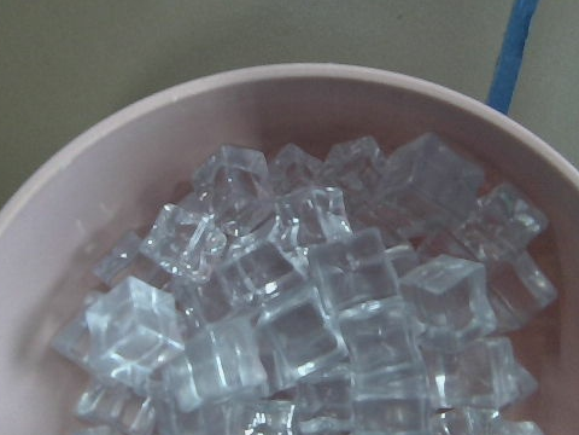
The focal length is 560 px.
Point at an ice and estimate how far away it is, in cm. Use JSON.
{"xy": [233, 179], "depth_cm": 19.0}
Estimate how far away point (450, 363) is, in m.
0.184
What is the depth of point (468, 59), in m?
0.238
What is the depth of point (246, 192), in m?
0.190
